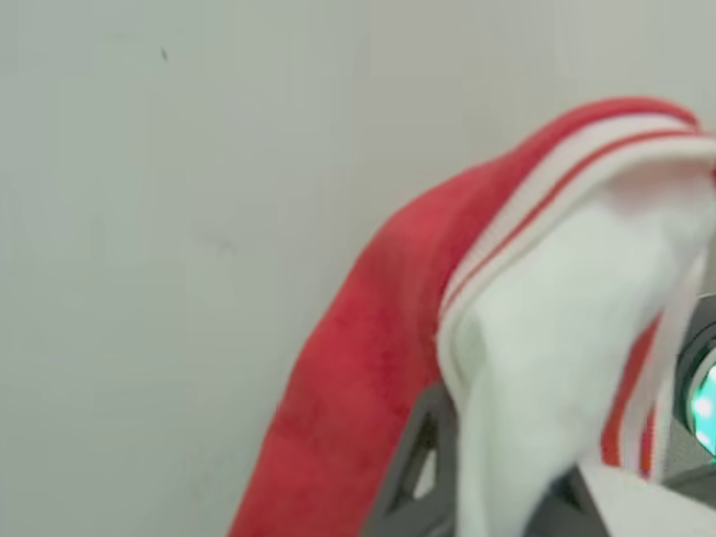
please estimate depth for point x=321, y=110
Approximately 721mm.
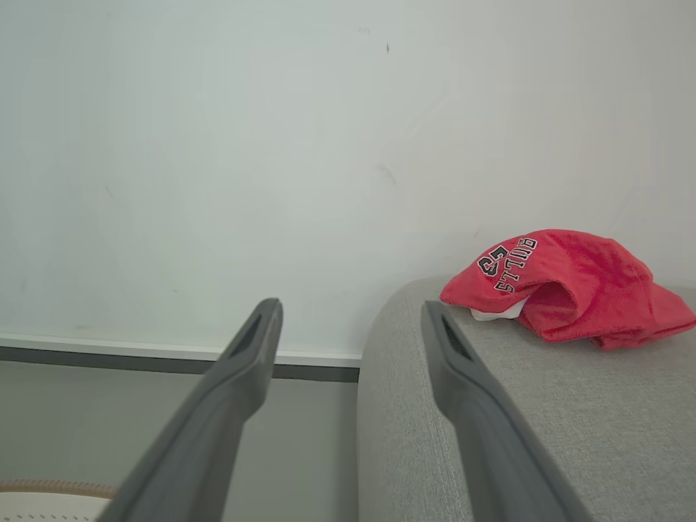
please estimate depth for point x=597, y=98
Approximately 496mm.
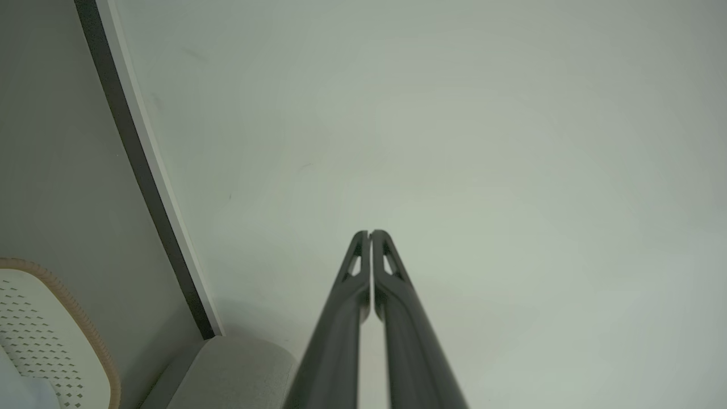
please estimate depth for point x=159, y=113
Approximately 533mm.
